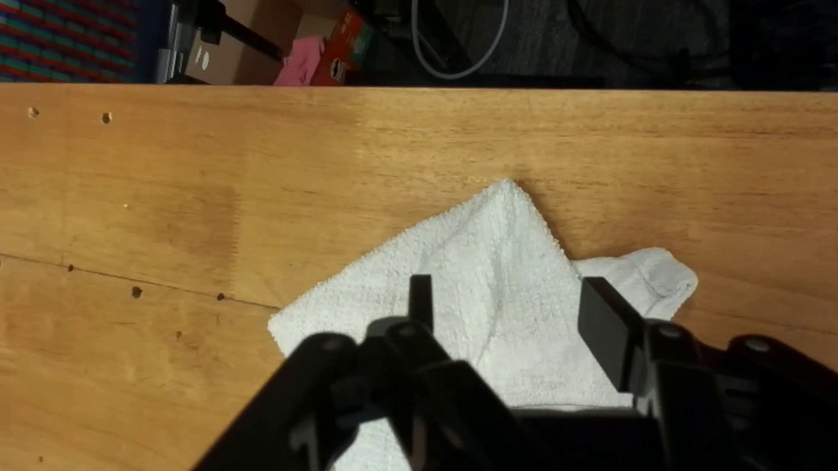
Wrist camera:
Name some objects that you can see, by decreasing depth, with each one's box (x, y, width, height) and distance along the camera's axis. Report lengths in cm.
1. pink cloth: [274, 37, 51, 49]; 124.5 cm
2. white towel: [268, 180, 429, 291]; 24.9 cm

